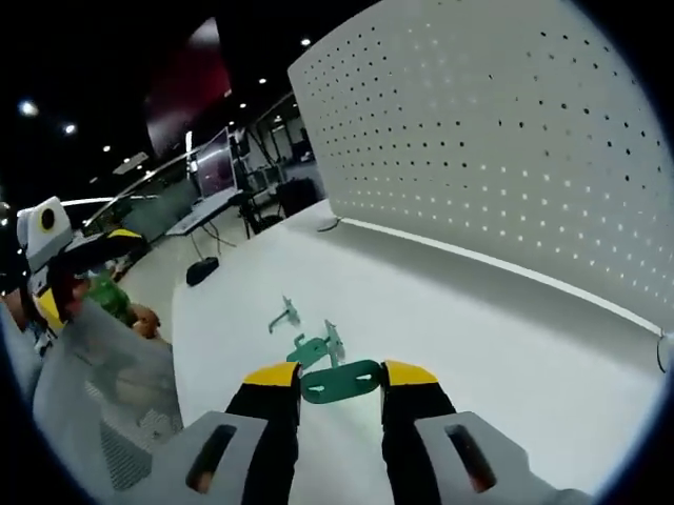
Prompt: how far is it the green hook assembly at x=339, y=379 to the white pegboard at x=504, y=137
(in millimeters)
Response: ~257 millimeters

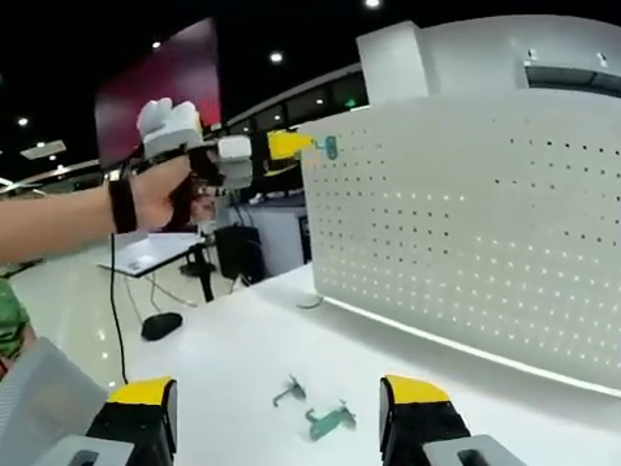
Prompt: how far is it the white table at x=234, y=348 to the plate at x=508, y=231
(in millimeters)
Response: ~462 millimeters

